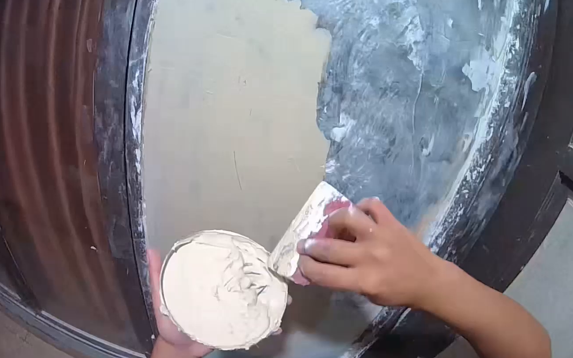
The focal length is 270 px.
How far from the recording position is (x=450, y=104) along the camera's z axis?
380mm

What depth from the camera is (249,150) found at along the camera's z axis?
416 millimetres

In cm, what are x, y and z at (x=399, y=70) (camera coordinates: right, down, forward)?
(17.1, -16.3, 36.0)

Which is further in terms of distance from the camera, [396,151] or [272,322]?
[396,151]

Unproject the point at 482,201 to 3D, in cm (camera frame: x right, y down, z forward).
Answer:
(36.9, 4.2, 41.2)

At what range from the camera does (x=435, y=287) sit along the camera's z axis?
0.208 metres

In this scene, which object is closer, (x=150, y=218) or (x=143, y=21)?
(x=143, y=21)

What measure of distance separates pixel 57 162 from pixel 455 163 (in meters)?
1.065

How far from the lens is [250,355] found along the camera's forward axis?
2.290 feet

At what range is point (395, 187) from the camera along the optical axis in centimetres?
45.1

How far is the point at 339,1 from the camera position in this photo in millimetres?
313

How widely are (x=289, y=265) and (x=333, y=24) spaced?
320 millimetres

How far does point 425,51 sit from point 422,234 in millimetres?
357

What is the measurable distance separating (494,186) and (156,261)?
0.555m

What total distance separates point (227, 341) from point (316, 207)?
0.609 ft

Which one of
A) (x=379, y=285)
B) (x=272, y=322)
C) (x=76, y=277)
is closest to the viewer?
(x=379, y=285)

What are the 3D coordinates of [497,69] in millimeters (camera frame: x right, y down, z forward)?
(378, -194, 343)

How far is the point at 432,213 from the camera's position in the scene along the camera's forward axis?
1.587ft

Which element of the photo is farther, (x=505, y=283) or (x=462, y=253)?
(x=462, y=253)

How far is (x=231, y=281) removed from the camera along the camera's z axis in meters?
0.300

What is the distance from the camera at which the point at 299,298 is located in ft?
2.018

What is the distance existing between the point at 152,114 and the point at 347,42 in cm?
31.7

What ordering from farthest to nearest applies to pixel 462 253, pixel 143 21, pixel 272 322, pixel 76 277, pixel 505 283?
pixel 76 277 > pixel 462 253 > pixel 505 283 > pixel 143 21 > pixel 272 322
